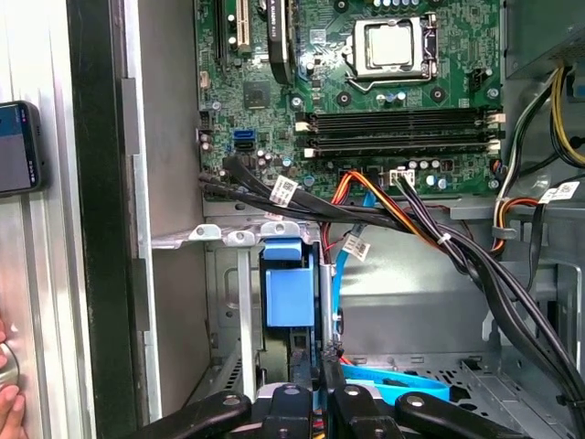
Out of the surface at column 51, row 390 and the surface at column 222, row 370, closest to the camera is the surface at column 222, row 370.
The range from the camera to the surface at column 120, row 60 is 14.7 centimeters.
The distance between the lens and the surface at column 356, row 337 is 32.0 centimeters.
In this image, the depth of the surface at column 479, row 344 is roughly 31.5 centimeters.
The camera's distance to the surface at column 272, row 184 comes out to 29.8 centimeters.
